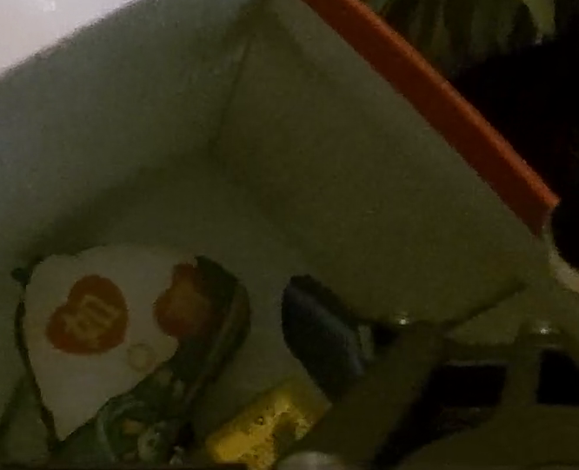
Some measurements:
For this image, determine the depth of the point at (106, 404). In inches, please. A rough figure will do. 6 in
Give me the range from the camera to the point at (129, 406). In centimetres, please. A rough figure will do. 16 cm
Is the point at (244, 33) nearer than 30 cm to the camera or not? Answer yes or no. yes
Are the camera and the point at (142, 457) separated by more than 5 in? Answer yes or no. yes
